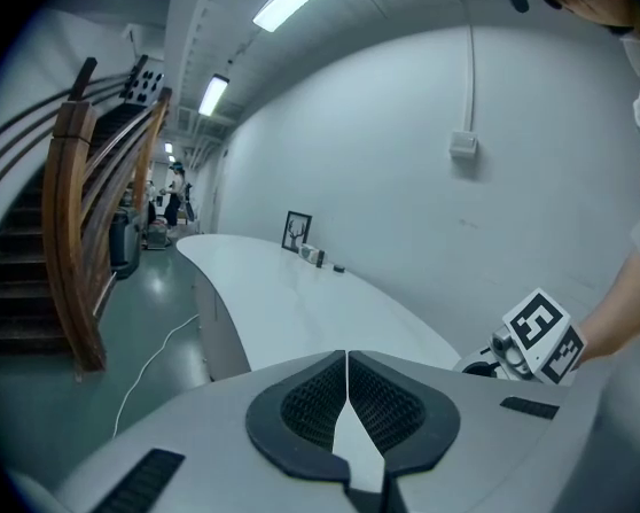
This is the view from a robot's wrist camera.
Measured point to point, point <361, 354> and the tabletop at pixel <293, 300> are 34.3 cm apart.
Looking through the camera, the tabletop at pixel <293, 300> is about 42.1 cm away.
Point <275, 152> lies at roughly 135.8 cm from the camera.
The direct distance between point <467, 214> and point <400, 409> works out to 61.0 cm.
Looking through the camera, point <361, 354> is about 9.3 cm away.
Between point <299, 279> and point <400, 409>, the one closer to the camera is point <400, 409>.
The real-world distance between point <204, 226> and point <299, 279> is approximately 411.7 cm.
Measured from the camera, point <204, 226> is 367.5 cm away.
